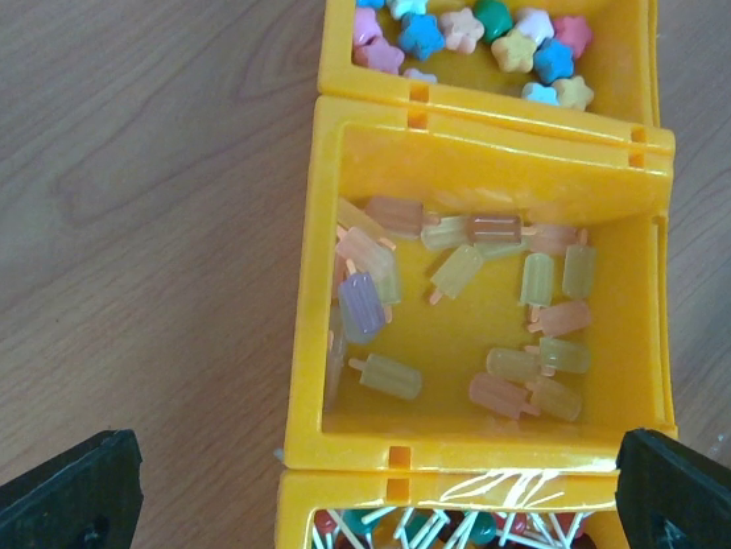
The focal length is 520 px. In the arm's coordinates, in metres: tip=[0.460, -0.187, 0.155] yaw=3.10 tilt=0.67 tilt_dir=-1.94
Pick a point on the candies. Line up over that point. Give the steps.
Candies: pixel (458, 271)
Going straight down, the gripper lands at: (328, 431)
Error right in the picture ≈ 0.072 m
Error up in the picture ≈ 0.067 m
Picture right, in the arm's axes = (cos(yaw), sin(yaw)) = (cos(3.10), sin(3.10)) = (-0.999, 0.042)
Picture up, in the arm's axes = (-sin(yaw), cos(yaw)) = (-0.042, -0.999)
Move = error right · picture right + error up · picture up = 0.072 · (-0.999, 0.042) + 0.067 · (-0.042, -0.999) = (-0.075, -0.064) m
Goal = tip + move = (0.460, -0.187) + (-0.075, -0.064) = (0.385, -0.251) m
Distance to move = √((-0.075)² + (-0.064)²) = 0.099 m
Lined up already (within 0.02 m)? 0.099 ≥ 0.02, so no
